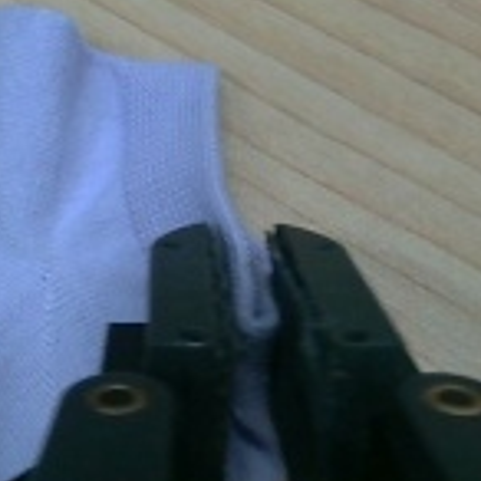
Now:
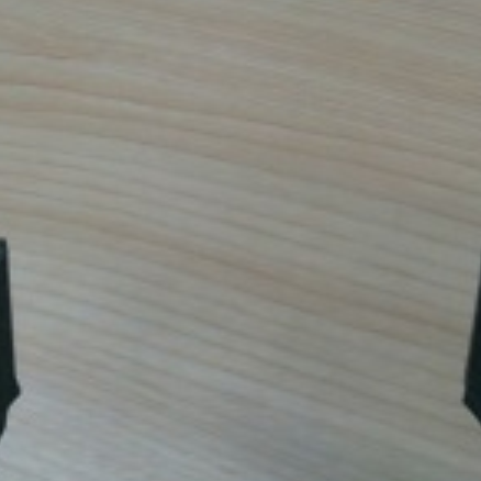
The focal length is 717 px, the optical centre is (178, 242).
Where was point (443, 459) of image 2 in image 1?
out of view
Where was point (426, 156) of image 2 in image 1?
out of view
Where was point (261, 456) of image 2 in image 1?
out of view
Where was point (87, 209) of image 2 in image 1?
out of view
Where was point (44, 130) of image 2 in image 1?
out of view
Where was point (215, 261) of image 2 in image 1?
out of view
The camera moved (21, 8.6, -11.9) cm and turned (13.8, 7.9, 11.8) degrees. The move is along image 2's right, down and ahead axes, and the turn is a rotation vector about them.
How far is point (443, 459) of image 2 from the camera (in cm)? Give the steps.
Same point in image 1: out of view, so can't triangulate
Estimated depth ~ 13.0 cm
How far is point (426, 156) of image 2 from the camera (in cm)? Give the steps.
Same point in image 1: out of view, so can't triangulate
Estimated depth ~ 17.5 cm
